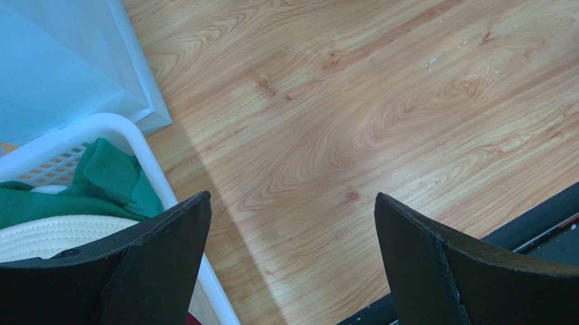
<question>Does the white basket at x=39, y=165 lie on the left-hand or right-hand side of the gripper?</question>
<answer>left</answer>
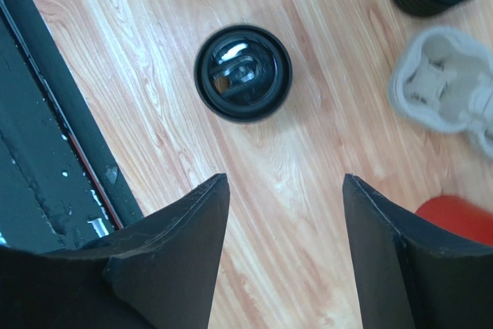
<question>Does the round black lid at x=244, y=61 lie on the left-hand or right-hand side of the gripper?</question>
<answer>left</answer>
